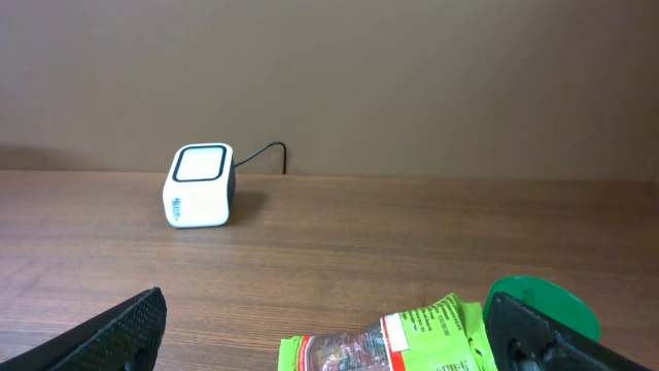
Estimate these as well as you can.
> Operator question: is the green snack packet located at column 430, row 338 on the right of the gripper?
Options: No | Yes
Yes
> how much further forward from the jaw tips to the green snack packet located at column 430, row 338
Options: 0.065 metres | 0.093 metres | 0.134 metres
0.093 metres
